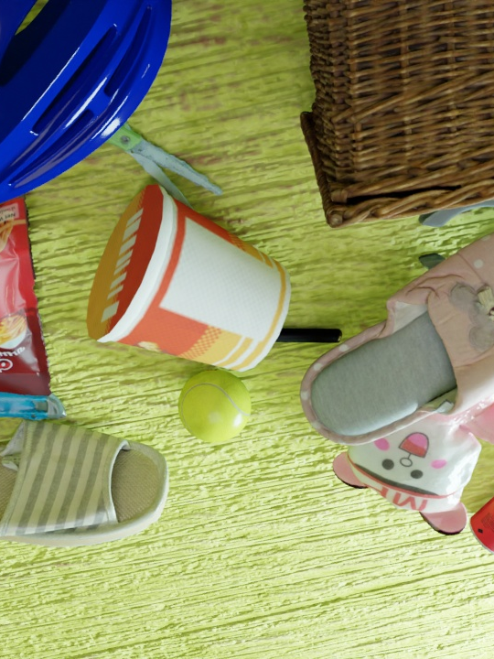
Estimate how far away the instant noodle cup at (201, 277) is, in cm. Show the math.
Edges: (103, 251), (277, 338)
Actual span ≈ 15.1 cm
Span in pixels = √((277 − 103)² + (338 − 251)²) = 195 px
Focal length ≈ 840 px
Distance from the camera = focal length × actual span / span in pixels = 840 × 15.1 / 195 = 65.0 cm
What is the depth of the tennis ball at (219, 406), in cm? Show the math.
Edges: (214, 369), (214, 443)
Actual span ≈ 6.7 cm
Span in pixels = 443 − 369 = 74 px
Distance from the camera = focal length × actual span / span in pixels = 840 × 6.7 / 74 = 76.1 cm
